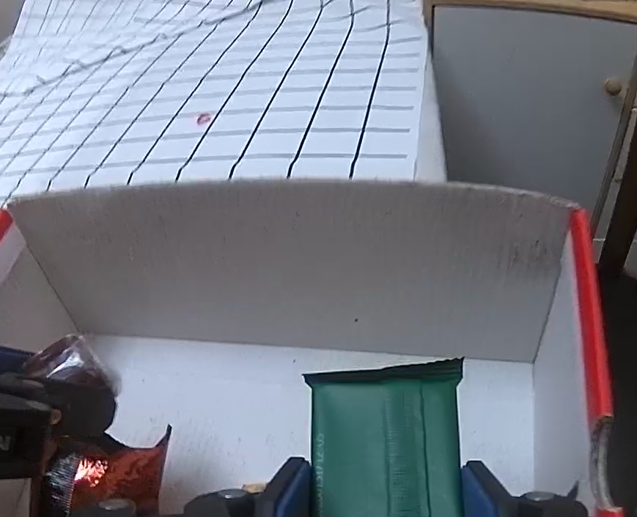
1. The point at (635, 140) and the point at (34, 75): distance? In cm, please. Digits only.
82.1
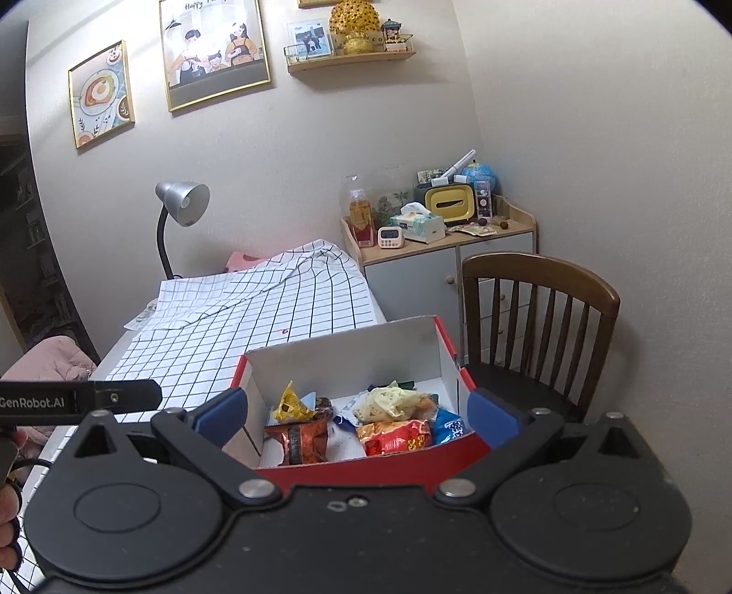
2. The point at (206, 188) and the point at (131, 315): distance? In cm, please. Digits only.
73.0
